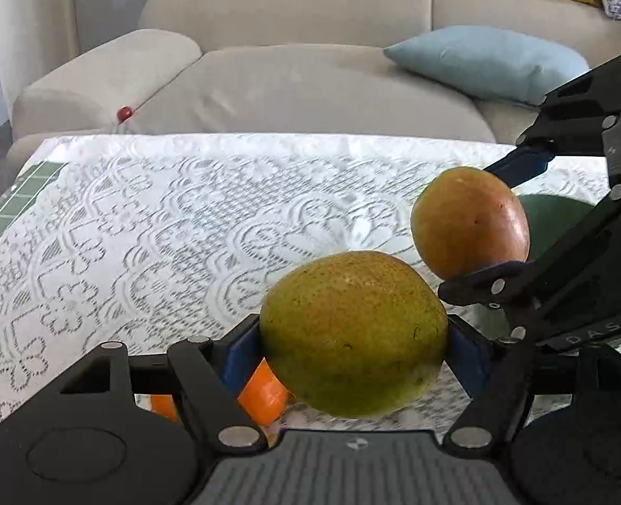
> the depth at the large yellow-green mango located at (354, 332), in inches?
About 4.5 in
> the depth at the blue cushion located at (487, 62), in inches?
About 26.4 in
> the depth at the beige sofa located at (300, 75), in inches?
About 30.7 in
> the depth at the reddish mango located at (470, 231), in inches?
About 6.7 in
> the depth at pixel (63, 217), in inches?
About 17.0 in
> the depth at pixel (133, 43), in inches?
About 36.6 in
